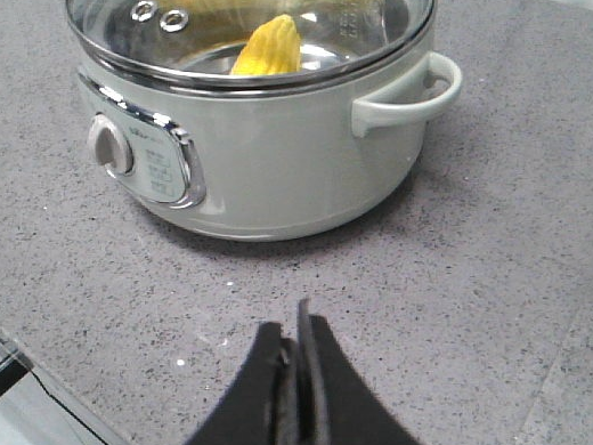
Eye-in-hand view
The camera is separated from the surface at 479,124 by 49.4 cm.
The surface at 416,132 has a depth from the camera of 37.3 cm.
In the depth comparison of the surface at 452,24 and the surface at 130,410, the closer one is the surface at 130,410.
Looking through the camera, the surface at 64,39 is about 62.0 cm away.
